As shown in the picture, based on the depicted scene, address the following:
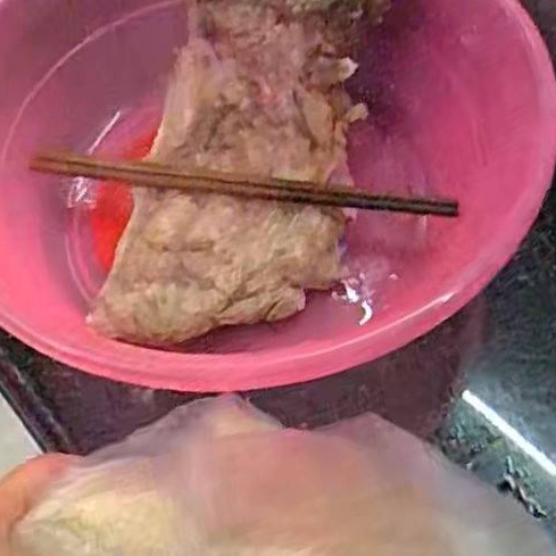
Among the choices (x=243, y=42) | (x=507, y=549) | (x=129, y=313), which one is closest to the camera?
(x=507, y=549)

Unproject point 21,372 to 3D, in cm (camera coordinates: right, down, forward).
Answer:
(-14.3, 5.2, 41.9)

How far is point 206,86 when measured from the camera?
0.47 meters

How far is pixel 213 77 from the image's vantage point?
1.513 ft

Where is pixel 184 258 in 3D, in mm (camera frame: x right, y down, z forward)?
(-52, -11, 421)

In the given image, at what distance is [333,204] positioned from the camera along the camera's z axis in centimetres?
42.5

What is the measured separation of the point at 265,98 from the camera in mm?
449

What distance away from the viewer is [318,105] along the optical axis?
1.424ft

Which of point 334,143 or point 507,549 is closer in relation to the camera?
point 507,549

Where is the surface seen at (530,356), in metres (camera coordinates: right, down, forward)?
(0.131, 0.041, 0.413)

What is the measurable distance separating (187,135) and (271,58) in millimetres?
70

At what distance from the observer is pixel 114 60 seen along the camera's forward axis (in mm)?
495

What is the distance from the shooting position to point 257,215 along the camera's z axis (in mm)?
432

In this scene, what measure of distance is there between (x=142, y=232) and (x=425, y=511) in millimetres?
242

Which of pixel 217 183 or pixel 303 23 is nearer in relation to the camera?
pixel 303 23

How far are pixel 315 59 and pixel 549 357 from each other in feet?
0.66

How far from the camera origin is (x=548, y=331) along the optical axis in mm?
415

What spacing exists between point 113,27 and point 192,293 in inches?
7.63

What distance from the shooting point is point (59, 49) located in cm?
46.9

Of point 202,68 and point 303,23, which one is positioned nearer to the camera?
point 303,23

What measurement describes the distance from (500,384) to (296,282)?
0.12 metres

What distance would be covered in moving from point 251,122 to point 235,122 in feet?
0.04

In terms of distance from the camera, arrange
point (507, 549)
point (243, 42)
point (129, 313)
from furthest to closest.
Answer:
point (243, 42) → point (129, 313) → point (507, 549)
